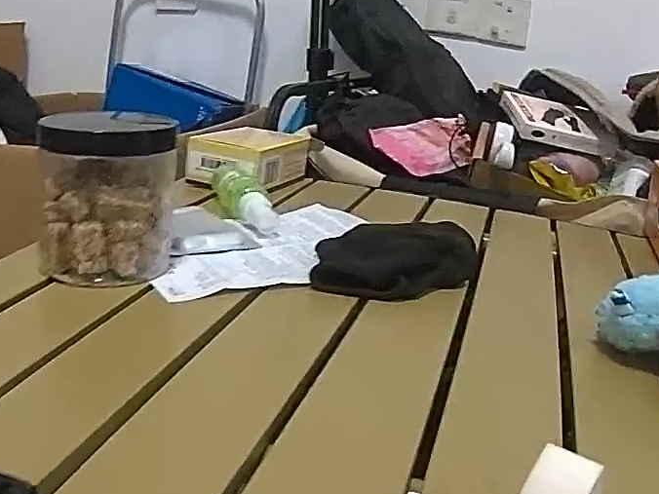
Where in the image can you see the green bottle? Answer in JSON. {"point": [247, 198]}
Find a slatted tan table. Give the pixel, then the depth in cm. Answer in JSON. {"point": [232, 393], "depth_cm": 31.3}
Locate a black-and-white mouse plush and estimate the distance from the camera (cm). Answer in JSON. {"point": null, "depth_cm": null}
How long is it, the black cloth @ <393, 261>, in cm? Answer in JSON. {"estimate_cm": 10.4}
